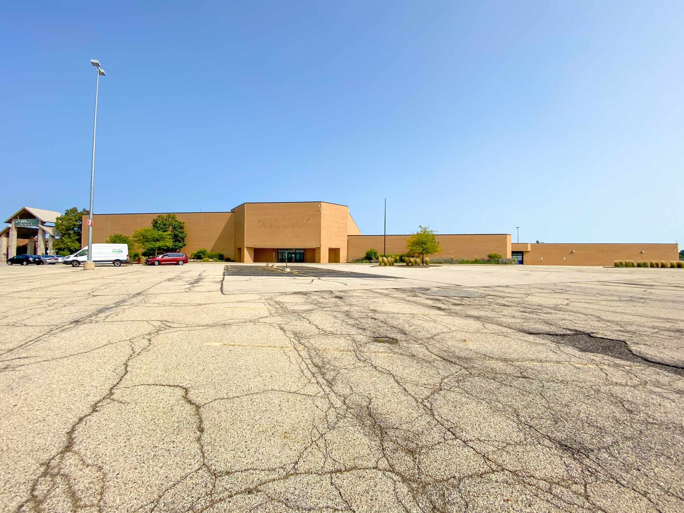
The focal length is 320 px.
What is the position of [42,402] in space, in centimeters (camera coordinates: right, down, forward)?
(-294, 144, 319)

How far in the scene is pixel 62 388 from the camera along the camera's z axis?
353 centimetres

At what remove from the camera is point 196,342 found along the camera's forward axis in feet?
17.5

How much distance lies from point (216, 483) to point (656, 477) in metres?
2.96

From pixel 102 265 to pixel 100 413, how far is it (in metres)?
44.2

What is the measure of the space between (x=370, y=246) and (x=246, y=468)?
2148 inches

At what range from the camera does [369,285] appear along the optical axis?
15.2 meters

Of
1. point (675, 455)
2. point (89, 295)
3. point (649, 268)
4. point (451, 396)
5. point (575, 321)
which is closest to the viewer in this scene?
point (675, 455)

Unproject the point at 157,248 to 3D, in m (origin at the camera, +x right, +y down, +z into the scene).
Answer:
(-29.07, -1.29, 51.28)

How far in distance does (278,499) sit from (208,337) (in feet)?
13.6

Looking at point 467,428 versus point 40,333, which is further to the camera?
point 40,333

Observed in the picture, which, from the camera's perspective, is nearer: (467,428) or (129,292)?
(467,428)

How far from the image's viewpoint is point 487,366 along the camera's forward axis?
14.5ft

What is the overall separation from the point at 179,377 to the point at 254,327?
2567 mm

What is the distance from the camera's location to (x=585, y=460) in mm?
2410

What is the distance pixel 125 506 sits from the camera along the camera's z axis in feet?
6.33

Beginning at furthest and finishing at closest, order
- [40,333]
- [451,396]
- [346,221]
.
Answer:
[346,221] → [40,333] → [451,396]

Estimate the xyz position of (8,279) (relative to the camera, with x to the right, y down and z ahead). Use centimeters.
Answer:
(-1782, 121, 1738)

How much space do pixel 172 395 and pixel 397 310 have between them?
6.09m

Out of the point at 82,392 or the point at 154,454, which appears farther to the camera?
the point at 82,392

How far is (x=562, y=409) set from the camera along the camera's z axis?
3.22m

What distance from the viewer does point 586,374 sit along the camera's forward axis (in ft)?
13.8

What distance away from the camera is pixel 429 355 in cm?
488
